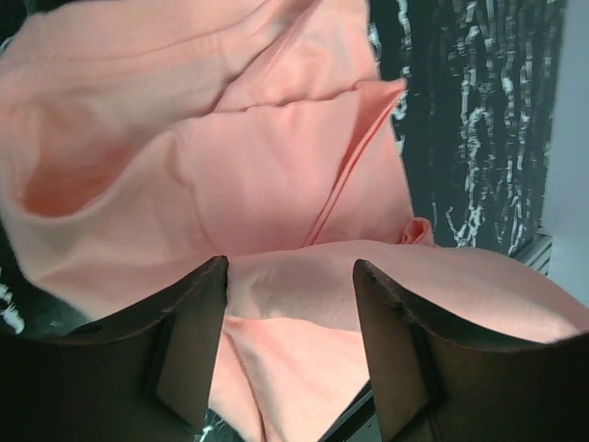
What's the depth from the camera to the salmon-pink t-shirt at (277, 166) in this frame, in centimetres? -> 20.4 cm
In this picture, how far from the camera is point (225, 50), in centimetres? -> 17.9 cm
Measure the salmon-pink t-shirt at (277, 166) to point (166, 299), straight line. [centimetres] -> 12.1 cm
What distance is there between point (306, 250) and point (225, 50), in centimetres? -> 11.0 cm
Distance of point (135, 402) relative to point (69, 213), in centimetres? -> 10.6 cm
